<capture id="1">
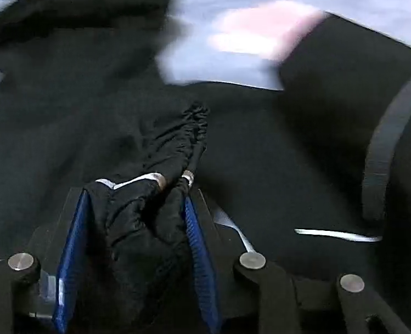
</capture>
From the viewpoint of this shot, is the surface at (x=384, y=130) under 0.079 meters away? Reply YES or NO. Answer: NO
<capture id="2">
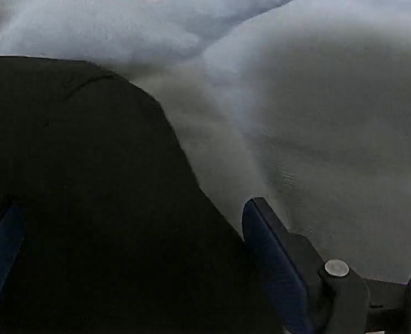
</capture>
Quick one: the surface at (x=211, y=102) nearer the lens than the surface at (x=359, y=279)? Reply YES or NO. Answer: NO
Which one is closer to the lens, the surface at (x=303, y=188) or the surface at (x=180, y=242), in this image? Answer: surface at (x=180, y=242)
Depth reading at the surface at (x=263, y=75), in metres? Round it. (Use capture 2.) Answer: 0.16
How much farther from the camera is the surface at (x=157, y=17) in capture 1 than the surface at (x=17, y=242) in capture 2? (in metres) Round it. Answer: 0.25
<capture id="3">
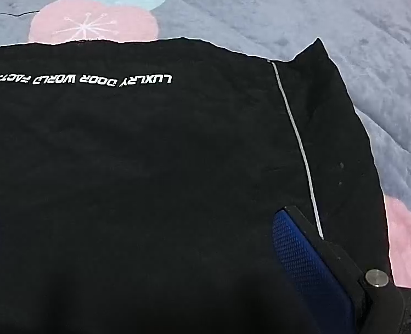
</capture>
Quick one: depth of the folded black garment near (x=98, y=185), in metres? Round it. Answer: 0.22
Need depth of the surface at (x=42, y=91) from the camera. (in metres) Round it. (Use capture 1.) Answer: 0.32
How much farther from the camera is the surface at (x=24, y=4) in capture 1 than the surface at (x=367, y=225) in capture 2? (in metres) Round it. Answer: 0.21
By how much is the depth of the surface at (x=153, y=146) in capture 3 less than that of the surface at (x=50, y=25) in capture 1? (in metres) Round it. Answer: 0.14
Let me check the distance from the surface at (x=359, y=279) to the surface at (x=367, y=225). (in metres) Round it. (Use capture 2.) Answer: 0.07
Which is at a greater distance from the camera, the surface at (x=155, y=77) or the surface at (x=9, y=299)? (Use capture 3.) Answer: surface at (x=155, y=77)
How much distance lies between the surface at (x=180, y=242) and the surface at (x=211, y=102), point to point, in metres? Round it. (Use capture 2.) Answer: 0.08
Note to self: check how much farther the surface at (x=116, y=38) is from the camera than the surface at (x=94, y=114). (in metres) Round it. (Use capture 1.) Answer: 0.08
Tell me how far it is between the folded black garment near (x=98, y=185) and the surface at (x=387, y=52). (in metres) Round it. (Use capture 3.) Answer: 0.48
